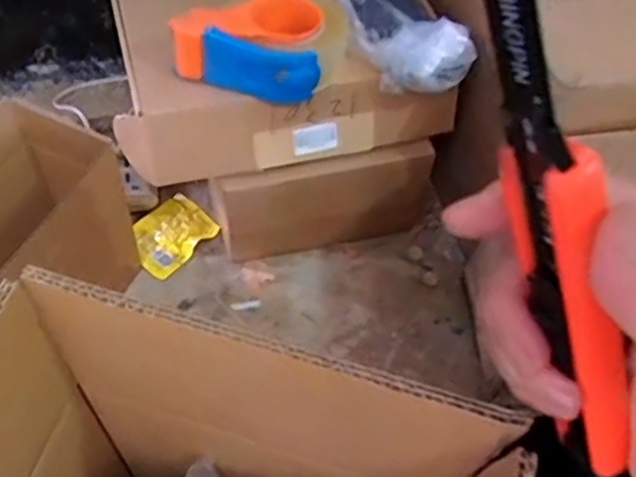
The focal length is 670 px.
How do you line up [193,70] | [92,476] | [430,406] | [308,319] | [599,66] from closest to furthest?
[430,406] → [92,476] → [599,66] → [193,70] → [308,319]

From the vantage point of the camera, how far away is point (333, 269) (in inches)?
34.08

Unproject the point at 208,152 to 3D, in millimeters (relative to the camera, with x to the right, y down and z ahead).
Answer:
(-122, -93, 736)

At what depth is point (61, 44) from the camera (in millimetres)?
901

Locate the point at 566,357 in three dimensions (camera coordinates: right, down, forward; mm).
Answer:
(77, 38, 215)

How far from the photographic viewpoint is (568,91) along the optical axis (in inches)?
25.63

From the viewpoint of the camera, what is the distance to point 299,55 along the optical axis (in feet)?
2.244

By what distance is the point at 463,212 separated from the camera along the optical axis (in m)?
0.206

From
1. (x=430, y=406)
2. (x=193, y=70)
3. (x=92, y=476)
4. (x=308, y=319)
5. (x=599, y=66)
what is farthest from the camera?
(x=308, y=319)

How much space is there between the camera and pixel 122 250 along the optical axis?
2.540 ft

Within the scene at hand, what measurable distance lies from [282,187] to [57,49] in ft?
1.309

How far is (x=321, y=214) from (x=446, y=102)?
190mm

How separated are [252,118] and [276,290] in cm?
22.6

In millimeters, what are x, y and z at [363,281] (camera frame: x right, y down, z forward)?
(55, 56, 854)

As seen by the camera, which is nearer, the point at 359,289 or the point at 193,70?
the point at 193,70

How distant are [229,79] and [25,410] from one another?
0.506 metres

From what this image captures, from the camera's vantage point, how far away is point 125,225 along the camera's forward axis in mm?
770

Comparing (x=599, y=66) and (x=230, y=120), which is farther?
(x=230, y=120)

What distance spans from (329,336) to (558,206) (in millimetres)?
650

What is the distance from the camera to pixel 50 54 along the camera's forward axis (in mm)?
907

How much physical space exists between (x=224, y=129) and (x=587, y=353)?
0.573 metres

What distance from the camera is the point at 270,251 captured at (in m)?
0.871

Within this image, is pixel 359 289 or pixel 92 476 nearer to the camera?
pixel 92 476
